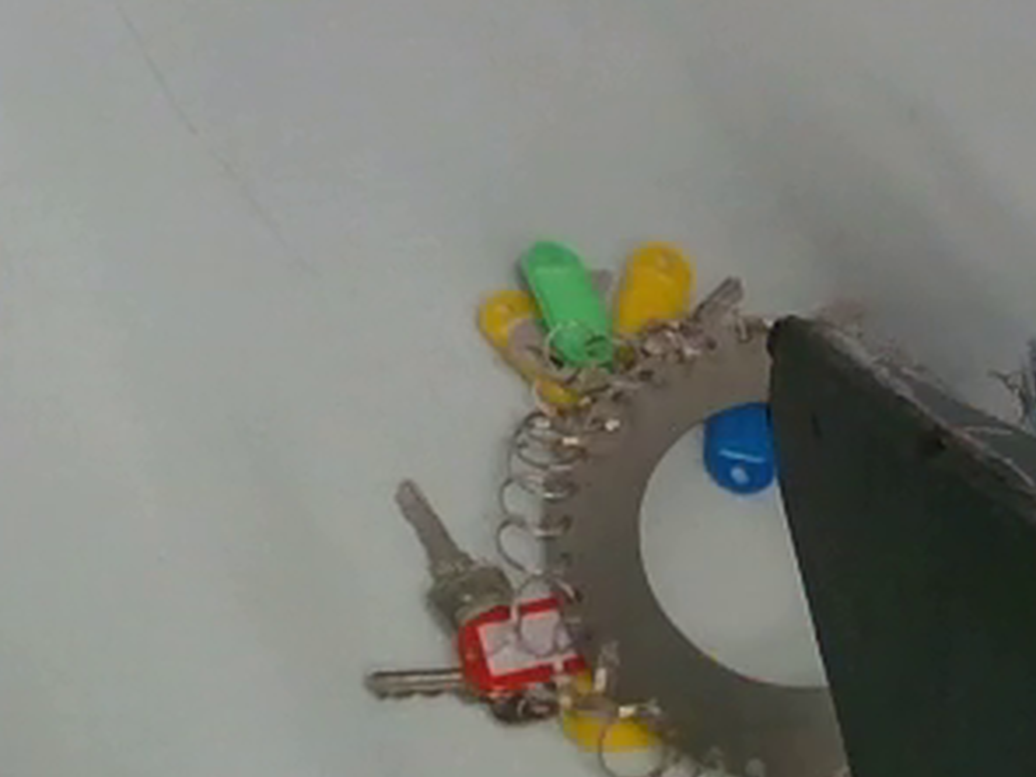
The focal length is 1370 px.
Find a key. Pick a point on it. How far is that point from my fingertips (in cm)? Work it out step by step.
Where the fingertips would meet: at (362, 351), depth ≈ 14.9 cm
Key: at (474, 589), depth ≈ 40.3 cm
Ahead = object depth - fingertip depth = 40.3 - 14.9 = 25.4 cm
Right of the fingertips ≈ 3.0 cm
Down from the fingertips ≈ 10.1 cm
Straight-line distance = √(ahead² + right² + down²) = √(25.4² + 3.0² + 10.1²) = 27.5 cm
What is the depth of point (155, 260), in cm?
46.7
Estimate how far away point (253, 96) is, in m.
0.511
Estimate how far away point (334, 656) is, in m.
0.391
